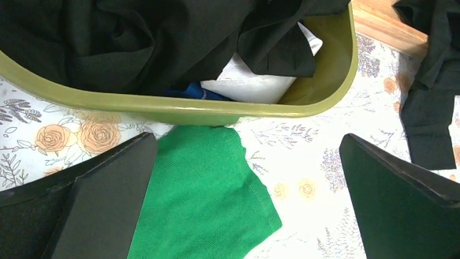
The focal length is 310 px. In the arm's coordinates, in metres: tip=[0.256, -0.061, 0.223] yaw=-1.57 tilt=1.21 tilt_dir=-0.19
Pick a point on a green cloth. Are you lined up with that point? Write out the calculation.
Green cloth: at (207, 212)
Going straight down, the gripper lands at: (168, 163)
Offset right in the image ≈ 0.049 m
Offset up in the image ≈ -0.048 m
Image right, in the arm's axes = (cos(yaw), sin(yaw)) = (cos(-1.57), sin(-1.57)) = (0.001, -1.000)
Image up, in the arm's axes = (-sin(yaw), cos(yaw)) = (1.000, 0.001)
Move = offset right · image right + offset up · image up = 0.049 · (0.001, -1.000) + (-0.048) · (1.000, 0.001) = (-0.048, -0.049) m
Goal = tip + move = (0.256, -0.061) + (-0.048, -0.049) = (0.208, -0.110) m
Distance to move = √((-0.048)² + (-0.049)²) = 0.069 m
Lined up (within 0.02 m)? 0.069 ≥ 0.02, so no
